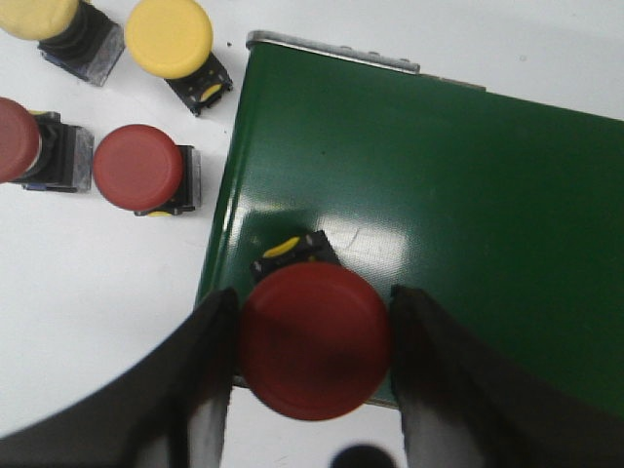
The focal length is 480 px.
Operator: 69 centimetres — is the surface at column 230, row 418 closer than that to the camera?
Robot: yes
Operator: From the camera's viewpoint, is the surface at column 280, row 204 closer in than the surface at column 427, row 375?
Robot: no
Operator: Say the depth of the surface at column 238, row 81. Give it in centimetres.
Robot: The surface at column 238, row 81 sits about 28.6 centimetres away.
Operator: Of the two, the surface at column 87, row 145 and the surface at column 30, row 163, which one is farther back?
Robot: Looks like the surface at column 87, row 145.
Operator: How far is the surface at column 192, row 336 from me, looking through this camera? Give it in centimetres.
Robot: Maybe 9.5 centimetres.
